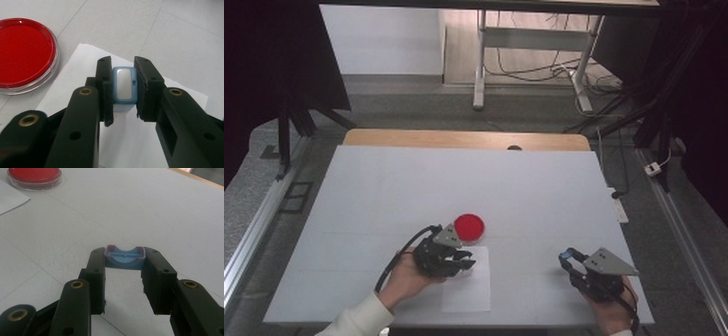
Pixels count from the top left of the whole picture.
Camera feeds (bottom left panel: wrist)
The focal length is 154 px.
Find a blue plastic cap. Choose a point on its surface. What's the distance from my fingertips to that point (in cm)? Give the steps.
Where the fingertips would meet: pixel (122, 260), depth ≈ 11.2 cm
Blue plastic cap: pixel (124, 257), depth ≈ 8.6 cm
Ahead = object depth - fingertip depth = 8.6 - 11.2 = -2.6 cm
Right of the fingertips ≈ -0.1 cm
Down from the fingertips ≈ -0.3 cm
Distance = √(ahead² + right² + down²) = √((-2.6)² + (-0.1)² + (-0.3)²) = 2.6 cm
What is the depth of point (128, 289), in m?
0.151
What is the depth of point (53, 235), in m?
0.180
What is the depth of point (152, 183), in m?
0.308
